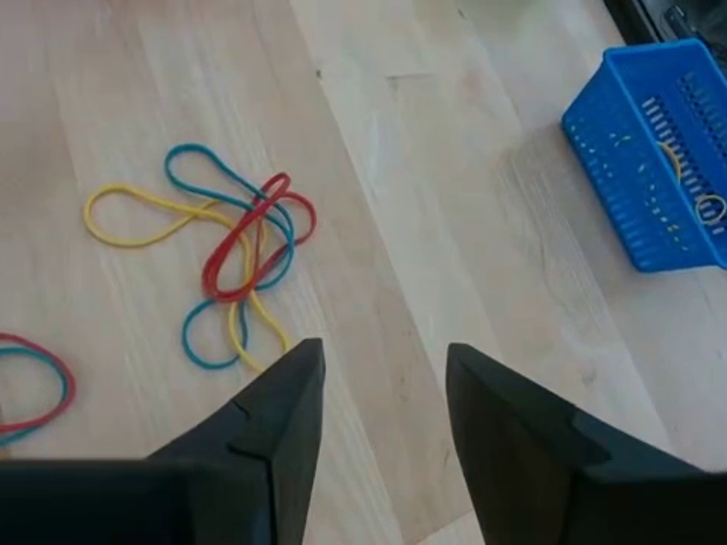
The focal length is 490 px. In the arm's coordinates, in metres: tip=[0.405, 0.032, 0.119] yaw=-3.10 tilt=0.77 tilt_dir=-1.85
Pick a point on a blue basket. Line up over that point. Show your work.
Blue basket: pixel (688, 152)
Spot straight below the gripper: (286, 410)
Offset right in the image ≈ 0.299 m
Offset up in the image ≈ 0.196 m
Image right, in the arm's axes = (cos(yaw), sin(yaw)) = (cos(-3.10), sin(-3.10)) = (-0.999, -0.042)
Image up, in the arm's axes = (-sin(yaw), cos(yaw)) = (0.042, -0.999)
Move = offset right · image right + offset up · image up = 0.299 · (-0.999, -0.042) + 0.196 · (0.042, -0.999) = (-0.290, -0.208) m
Goal = tip + move = (0.405, 0.032) + (-0.290, -0.208) = (0.115, -0.176) m
Distance to move = √((-0.290)² + (-0.208)²) = 0.357 m
Lined up before moving (within 0.02 m)? 0.357 ≥ 0.02, so no
